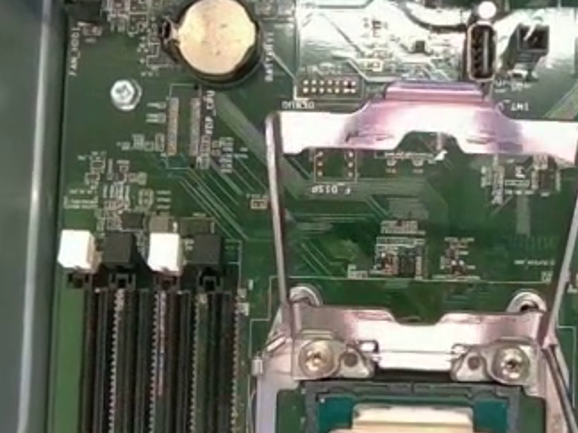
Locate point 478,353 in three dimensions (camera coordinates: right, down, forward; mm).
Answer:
(45, 33, 163)

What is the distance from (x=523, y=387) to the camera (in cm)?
16.4

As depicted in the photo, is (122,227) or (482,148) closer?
(482,148)

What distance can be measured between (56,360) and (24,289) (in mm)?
19

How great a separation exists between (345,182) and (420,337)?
43 mm

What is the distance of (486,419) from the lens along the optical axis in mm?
162

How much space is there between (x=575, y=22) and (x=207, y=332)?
0.12 m

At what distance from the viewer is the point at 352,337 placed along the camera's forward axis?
169 millimetres

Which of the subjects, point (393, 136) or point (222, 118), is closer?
point (393, 136)

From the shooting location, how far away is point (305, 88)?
0.591ft

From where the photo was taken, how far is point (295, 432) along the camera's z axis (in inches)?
6.79

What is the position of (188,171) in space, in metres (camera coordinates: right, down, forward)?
(-0.025, -0.011, 0.183)

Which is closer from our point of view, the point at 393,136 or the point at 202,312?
the point at 393,136

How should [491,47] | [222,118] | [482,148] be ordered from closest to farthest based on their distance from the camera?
[482,148] → [491,47] → [222,118]

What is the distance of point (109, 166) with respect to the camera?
0.611 ft

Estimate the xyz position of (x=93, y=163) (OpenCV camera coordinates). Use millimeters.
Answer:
(-49, -14, 187)

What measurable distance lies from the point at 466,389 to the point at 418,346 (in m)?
0.02

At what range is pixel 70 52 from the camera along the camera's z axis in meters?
0.19

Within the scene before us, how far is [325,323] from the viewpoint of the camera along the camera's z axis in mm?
172

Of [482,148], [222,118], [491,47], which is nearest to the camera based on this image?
[482,148]

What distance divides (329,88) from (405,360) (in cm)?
7.0

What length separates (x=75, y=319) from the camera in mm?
182

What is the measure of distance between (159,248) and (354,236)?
4.6 centimetres
